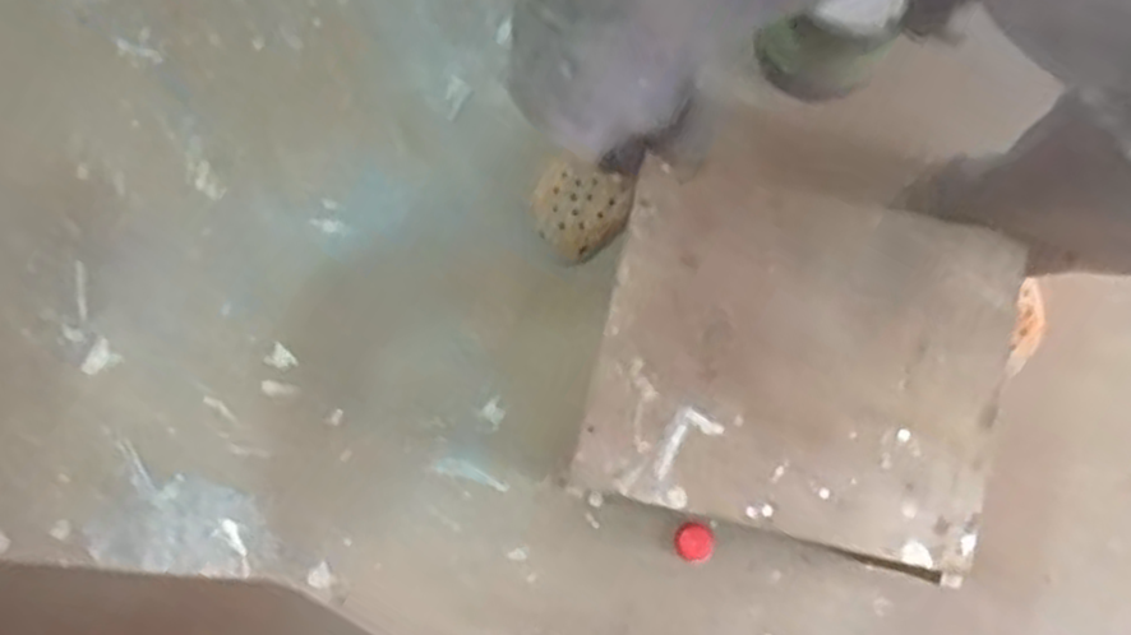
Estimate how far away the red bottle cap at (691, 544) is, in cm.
114.3
